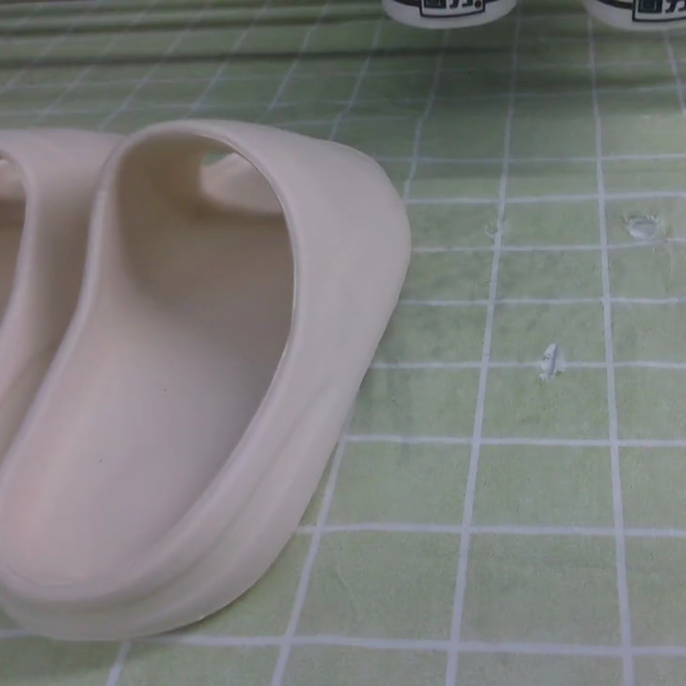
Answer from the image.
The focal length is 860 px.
Before I pick it up, is the beige slide at pixel [154, 484] wider than 20 centimeters?
a) Yes b) No
b) No
What's the span of the beige slide at pixel [154, 484] along its longest direction?
a) 30.7 centimeters b) 19.4 centimeters c) 48.5 centimeters
b) 19.4 centimeters
